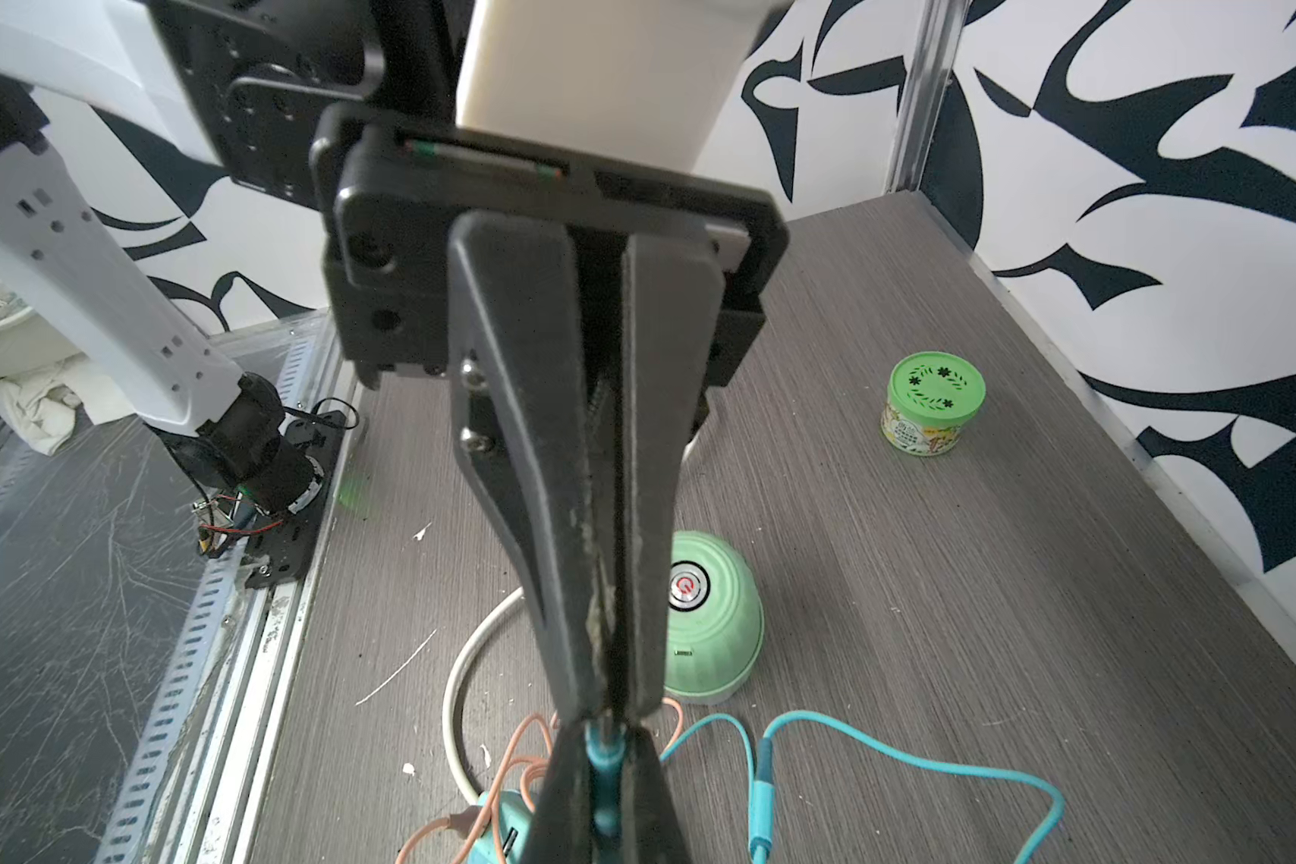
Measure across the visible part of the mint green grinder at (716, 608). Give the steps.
Physical size ≈ 9.5 cm
Endpoints: (712, 704), (719, 537)
Size in the image = sqrt((719 - 712)^2 + (704 - 537)^2) = 167 px
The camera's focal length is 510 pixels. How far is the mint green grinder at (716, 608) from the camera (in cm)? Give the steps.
Depth = focal length * physical size / size in the image = 510 * 9.5 / 167 = 29.0 cm
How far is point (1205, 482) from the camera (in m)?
0.379
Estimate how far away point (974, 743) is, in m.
0.323
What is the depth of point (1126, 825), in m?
0.290
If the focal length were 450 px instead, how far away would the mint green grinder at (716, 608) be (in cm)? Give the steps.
Depth = focal length * physical size / size in the image = 450 * 9.5 / 167 = 25.6 cm
